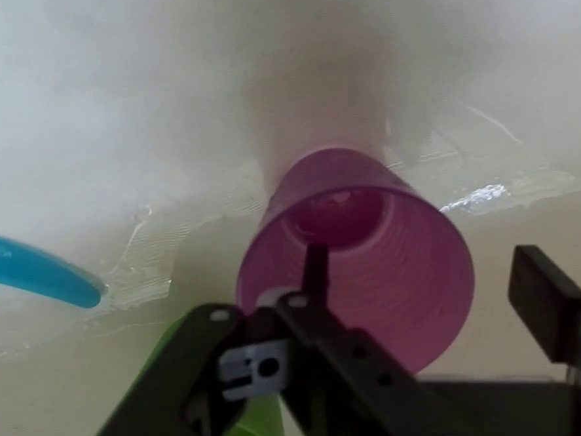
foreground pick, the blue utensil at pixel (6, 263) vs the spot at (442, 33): The spot at (442, 33).
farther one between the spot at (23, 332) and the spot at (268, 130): The spot at (23, 332).
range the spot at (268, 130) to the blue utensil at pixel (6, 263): 135 mm.
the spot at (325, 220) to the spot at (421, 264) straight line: 58 mm.
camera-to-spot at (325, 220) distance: 229 mm.
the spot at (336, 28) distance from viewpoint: 197 mm.
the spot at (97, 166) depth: 219 mm.
